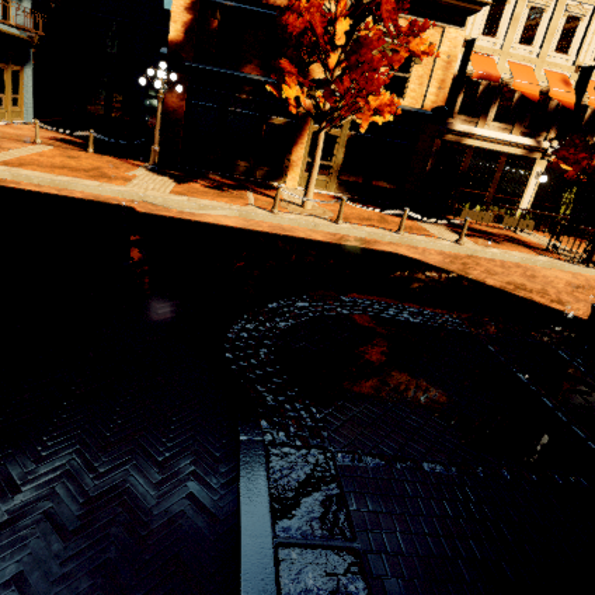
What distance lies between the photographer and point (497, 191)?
2052 centimetres

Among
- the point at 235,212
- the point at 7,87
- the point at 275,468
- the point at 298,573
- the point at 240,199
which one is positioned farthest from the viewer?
the point at 7,87

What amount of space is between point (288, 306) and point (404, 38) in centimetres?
900

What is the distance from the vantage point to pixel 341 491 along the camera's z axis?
3.89 m

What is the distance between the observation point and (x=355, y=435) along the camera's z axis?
4645mm

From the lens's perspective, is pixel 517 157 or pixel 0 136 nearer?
pixel 0 136

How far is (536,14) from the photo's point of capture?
17758mm

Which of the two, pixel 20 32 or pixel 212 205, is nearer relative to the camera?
pixel 212 205

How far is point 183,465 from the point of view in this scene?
3.94 m

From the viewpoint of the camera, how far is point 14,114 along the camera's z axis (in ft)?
68.1

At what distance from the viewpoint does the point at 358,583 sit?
318cm

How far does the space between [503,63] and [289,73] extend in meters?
10.9

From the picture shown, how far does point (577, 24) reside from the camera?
18.1 metres

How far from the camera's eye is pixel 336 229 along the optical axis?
13.2 m

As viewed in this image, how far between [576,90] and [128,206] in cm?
1836

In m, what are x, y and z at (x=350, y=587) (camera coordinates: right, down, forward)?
(0.34, 1.92, 3.14)

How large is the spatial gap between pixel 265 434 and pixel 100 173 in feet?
40.9

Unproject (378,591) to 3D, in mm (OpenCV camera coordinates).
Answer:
(529, 1969, 3188)

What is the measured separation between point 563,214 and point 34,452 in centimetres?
2232

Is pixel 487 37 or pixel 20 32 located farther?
pixel 20 32

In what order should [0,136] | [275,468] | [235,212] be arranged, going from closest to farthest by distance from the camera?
[275,468] < [235,212] < [0,136]

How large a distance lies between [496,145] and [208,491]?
1990 cm

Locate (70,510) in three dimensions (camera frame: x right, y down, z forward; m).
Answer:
(-1.68, 1.56, 3.31)
